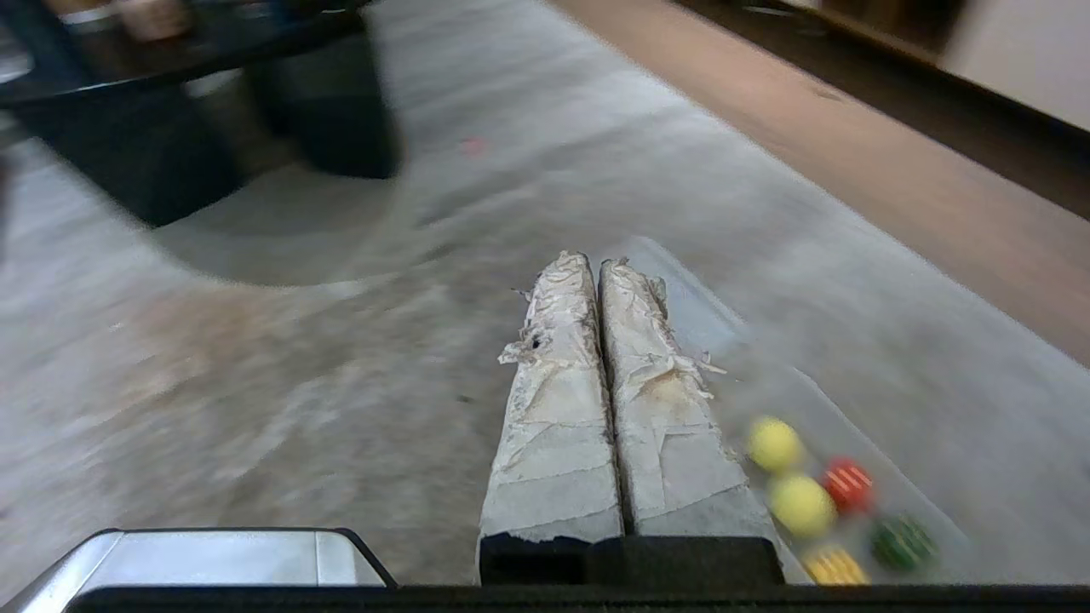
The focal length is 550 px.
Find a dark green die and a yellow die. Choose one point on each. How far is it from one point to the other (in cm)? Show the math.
Dark green die: pixel (903, 542), depth ≈ 60.8 cm
Yellow die: pixel (834, 565), depth ≈ 59.7 cm
Difference in the image plane ≈ 8.5 cm
Depth difference = 60.8 − 59.7 = 1.1 cm
Straight-line distance = √(difference in the image plane² + depth difference²) = √(8.5² + 1.1²) = 8.6 cm
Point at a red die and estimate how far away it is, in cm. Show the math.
Location: (848, 484)
Edges: (830, 495), (867, 475)
Size in the image = √((867 − 830)² + (495 − 475)²) = 42 px
True size ≈ 5.1 cm
Depth = focal length × true size / size in the image = 550 × 5.1 / 42 = 66.8 cm
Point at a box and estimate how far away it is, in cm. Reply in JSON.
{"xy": [817, 400], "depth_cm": 77.9}
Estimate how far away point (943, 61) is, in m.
1.106
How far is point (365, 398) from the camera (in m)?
0.852
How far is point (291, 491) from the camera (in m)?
0.765
